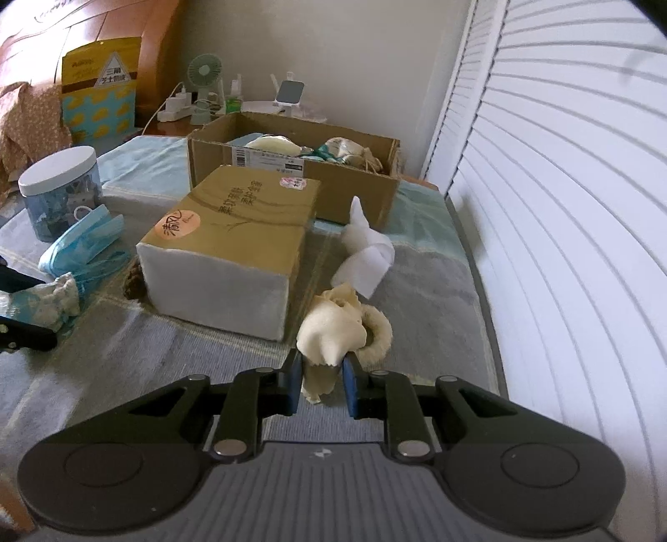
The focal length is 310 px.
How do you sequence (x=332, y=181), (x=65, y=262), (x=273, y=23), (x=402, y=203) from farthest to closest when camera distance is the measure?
(x=273, y=23) > (x=402, y=203) > (x=332, y=181) > (x=65, y=262)

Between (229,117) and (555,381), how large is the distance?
1.452 feet

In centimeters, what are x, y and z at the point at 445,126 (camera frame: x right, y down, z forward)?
(34.4, -44.7, 74.2)

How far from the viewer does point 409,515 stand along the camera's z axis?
38mm

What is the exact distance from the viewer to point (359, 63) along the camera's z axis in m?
0.768

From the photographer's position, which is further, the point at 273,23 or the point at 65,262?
the point at 273,23

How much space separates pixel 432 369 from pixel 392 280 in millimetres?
81

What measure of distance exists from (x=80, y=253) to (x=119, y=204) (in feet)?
0.387

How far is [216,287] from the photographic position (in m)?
0.171

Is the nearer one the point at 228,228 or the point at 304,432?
the point at 304,432

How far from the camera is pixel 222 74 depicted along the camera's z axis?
32.77 inches

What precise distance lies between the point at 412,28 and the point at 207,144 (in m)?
0.824

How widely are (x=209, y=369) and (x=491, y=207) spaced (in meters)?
0.329

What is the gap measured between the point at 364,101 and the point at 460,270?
793 mm

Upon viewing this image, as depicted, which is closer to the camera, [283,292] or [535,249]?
[283,292]

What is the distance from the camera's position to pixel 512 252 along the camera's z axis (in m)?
0.249

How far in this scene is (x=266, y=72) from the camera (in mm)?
823

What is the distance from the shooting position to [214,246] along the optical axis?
0.166 meters

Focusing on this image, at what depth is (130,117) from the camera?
2.364 ft

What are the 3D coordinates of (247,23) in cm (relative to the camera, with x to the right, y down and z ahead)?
(-24.0, -84.6, 71.3)

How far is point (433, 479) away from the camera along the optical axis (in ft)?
0.152

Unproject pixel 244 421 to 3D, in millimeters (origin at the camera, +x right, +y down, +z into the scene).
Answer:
(-18, 31, 65)

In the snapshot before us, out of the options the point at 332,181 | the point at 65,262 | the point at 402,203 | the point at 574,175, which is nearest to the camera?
the point at 574,175
